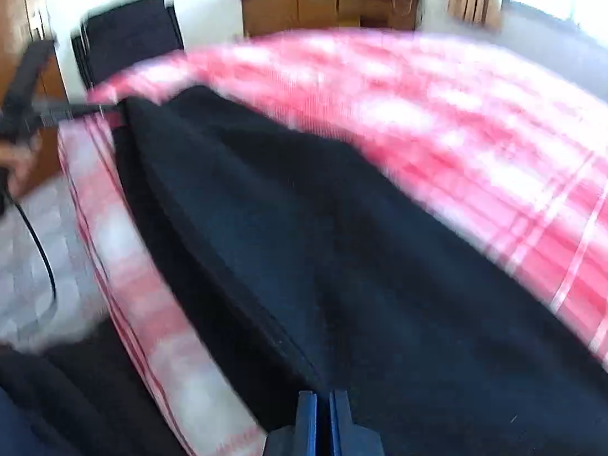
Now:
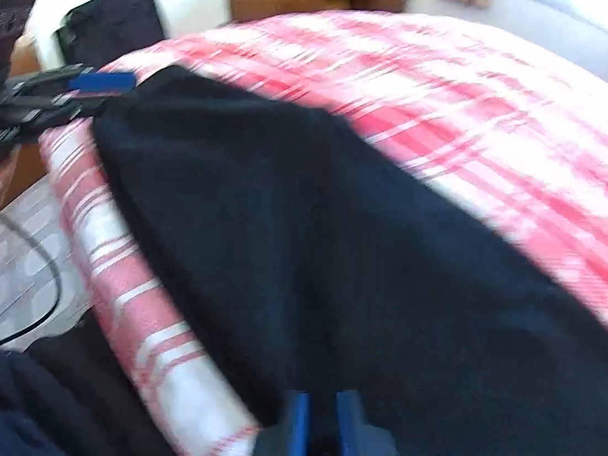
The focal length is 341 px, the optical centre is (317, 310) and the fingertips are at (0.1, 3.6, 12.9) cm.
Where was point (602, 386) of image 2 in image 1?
[588, 406]
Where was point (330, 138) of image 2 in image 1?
[343, 164]
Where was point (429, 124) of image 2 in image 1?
[436, 153]
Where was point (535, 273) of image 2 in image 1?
[527, 299]
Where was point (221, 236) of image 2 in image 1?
[237, 253]
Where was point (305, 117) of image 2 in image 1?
[321, 143]
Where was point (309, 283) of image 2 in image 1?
[319, 300]
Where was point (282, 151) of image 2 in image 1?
[298, 174]
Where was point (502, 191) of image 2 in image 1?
[501, 219]
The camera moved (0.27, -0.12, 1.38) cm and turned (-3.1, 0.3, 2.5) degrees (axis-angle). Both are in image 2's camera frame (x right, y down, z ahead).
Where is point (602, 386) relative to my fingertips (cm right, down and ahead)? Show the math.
Same point in image 1: (588, 406)
Lens distortion: too large to triangulate
Depth by eye ≈ 11.6 cm
Right of the camera ≈ 13.5 cm
Down from the camera ≈ 3.6 cm
From the fingertips = (right, down, depth) - fingertips = (13.5, 3.6, 11.6) - (0.1, 3.6, 12.9) = (13.4, 0.0, -1.3) cm
Between the fingers? no
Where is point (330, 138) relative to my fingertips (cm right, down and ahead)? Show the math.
Same point in image 1: (343, 164)
Lens distortion: too large to triangulate
Depth by eye ≈ 20.2 cm
Right of the camera ≈ 0.9 cm
Down from the camera ≈ -11.1 cm
From the fingertips = (right, down, depth) - fingertips = (0.9, -11.1, 20.2) - (0.1, 3.6, 12.9) = (0.8, -14.7, 7.3) cm
Between the fingers? no
